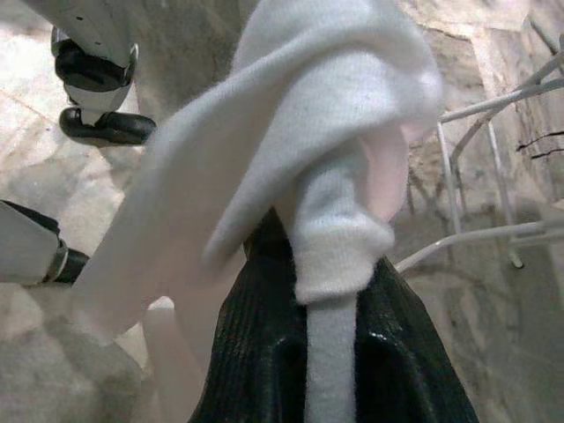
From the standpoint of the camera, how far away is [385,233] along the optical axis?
65 millimetres

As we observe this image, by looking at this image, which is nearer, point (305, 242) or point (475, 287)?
point (305, 242)

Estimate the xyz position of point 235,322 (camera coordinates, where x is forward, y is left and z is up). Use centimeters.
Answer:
(5.9, 0.7, -1.9)

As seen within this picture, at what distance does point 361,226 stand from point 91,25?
1.398ft

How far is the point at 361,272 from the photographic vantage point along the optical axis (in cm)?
6.1

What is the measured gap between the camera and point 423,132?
8.4 centimetres

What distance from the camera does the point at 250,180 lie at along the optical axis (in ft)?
0.23

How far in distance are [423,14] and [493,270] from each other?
0.84 m

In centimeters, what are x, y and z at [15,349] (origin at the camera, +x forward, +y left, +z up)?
(60.2, 43.9, -23.6)

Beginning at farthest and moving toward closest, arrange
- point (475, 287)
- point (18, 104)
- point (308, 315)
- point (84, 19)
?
point (475, 287)
point (18, 104)
point (84, 19)
point (308, 315)

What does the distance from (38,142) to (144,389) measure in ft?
1.71

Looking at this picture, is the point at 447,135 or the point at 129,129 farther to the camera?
the point at 447,135

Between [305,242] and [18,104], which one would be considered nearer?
[305,242]

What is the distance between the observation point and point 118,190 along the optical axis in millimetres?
733

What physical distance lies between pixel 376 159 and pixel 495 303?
1.16 meters

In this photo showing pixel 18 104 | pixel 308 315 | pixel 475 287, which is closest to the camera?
pixel 308 315

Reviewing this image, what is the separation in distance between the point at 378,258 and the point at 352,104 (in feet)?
0.09

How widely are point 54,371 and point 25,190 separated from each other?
331 mm

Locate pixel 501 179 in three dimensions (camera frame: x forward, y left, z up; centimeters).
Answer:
(96.7, -59.5, 7.5)

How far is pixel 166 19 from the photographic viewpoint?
33.80 inches

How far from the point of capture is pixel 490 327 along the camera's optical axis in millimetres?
1000

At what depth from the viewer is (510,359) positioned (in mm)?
1004

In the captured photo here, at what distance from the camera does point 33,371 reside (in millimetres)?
604
